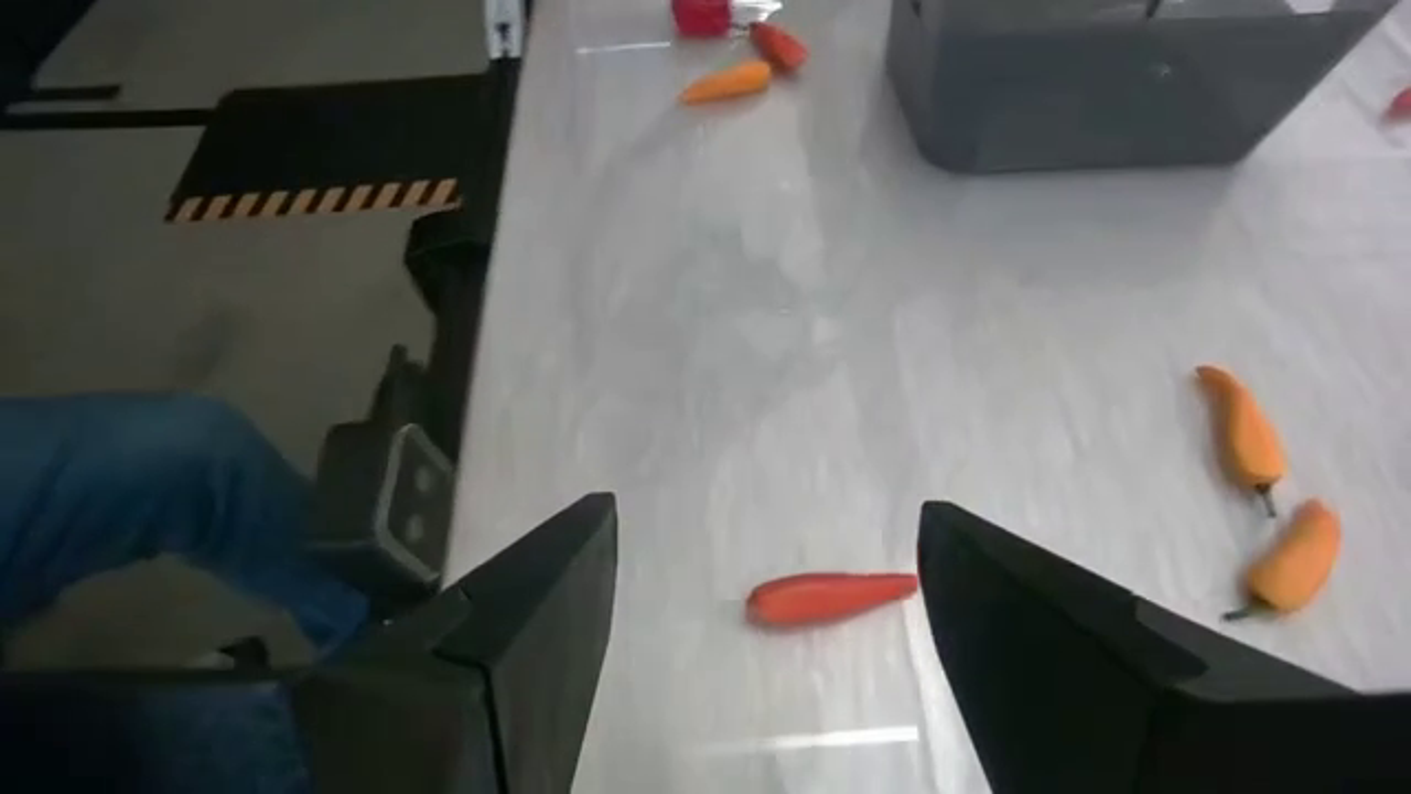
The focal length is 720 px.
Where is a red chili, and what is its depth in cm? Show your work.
Location: (832, 596)
Edges: (746, 602), (898, 602)
Size in the image = 898 - 746 = 152 px
Actual size ≈ 5.4 cm
Depth = focal length · actual size / size in the image = 720 · 5.4 / 152 = 25.6 cm
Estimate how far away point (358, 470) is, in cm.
22.4
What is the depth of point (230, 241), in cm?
151.6
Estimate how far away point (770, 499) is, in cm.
26.8
